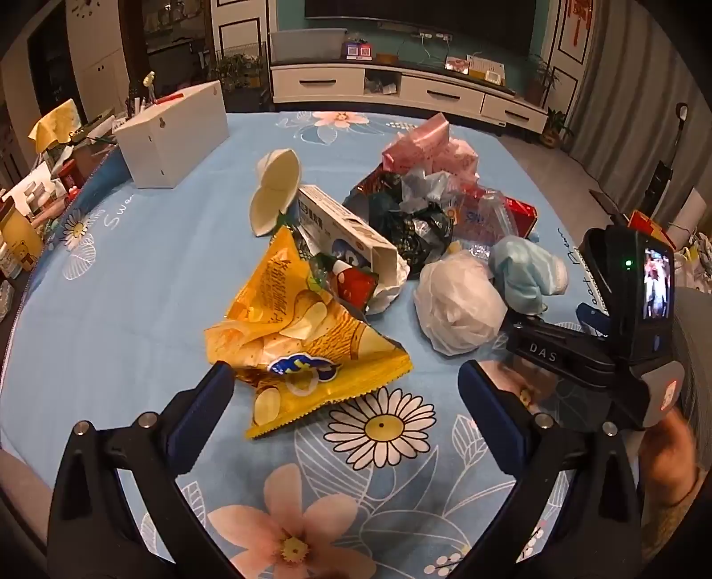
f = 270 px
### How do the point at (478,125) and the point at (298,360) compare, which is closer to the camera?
the point at (298,360)

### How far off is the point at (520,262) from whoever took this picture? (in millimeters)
159 mm

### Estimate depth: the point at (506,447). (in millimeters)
63 mm

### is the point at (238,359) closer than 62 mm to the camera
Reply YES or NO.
NO

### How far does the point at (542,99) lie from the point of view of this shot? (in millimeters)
1391 mm

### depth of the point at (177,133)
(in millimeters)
296 mm

